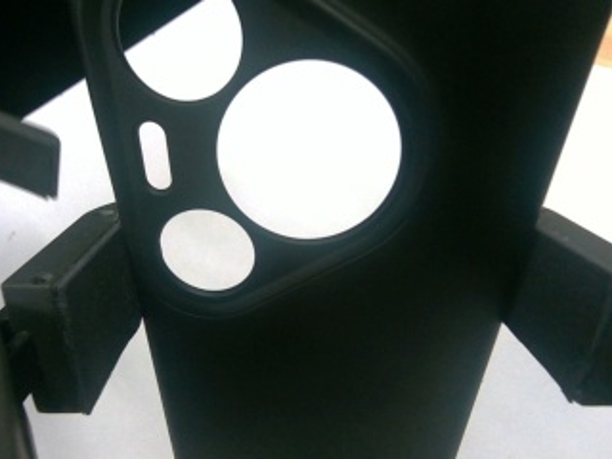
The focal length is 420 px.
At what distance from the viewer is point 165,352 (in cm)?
8.6

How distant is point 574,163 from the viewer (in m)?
0.257

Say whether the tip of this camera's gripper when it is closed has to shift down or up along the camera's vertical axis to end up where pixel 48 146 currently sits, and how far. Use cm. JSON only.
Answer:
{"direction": "up", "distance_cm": 3.7}

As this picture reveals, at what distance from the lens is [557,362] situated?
7.6 centimetres

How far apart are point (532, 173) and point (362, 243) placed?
0.031 m

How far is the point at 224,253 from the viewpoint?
26.4 cm

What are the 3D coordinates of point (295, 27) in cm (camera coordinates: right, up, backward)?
(-0.2, 3.3, -6.7)

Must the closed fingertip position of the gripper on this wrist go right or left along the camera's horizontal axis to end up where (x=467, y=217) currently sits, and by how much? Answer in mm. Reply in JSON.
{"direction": "right", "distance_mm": 26}

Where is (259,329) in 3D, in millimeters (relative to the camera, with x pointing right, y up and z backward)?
(-10, -20, -83)

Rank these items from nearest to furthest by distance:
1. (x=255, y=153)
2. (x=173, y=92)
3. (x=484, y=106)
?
(x=484, y=106) < (x=255, y=153) < (x=173, y=92)

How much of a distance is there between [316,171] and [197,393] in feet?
0.717

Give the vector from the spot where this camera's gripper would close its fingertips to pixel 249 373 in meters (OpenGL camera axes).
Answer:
(-0.015, -0.024, 0.025)

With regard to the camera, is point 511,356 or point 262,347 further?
point 511,356

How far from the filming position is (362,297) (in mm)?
81

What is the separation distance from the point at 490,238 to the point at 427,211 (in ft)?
0.045

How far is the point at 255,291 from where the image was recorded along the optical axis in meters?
0.080

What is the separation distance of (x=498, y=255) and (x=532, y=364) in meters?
0.145

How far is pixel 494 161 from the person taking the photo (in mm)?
71

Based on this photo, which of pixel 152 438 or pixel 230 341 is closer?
pixel 230 341

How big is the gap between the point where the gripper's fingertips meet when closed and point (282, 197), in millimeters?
174

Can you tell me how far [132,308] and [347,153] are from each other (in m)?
0.238

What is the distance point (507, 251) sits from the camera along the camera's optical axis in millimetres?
80

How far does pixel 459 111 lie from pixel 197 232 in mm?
233

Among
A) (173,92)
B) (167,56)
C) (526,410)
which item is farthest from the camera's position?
(167,56)

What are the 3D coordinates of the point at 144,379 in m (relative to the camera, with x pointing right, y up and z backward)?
(-0.089, -0.082, -0.222)

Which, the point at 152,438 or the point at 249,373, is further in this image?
the point at 152,438

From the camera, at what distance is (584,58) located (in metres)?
0.066
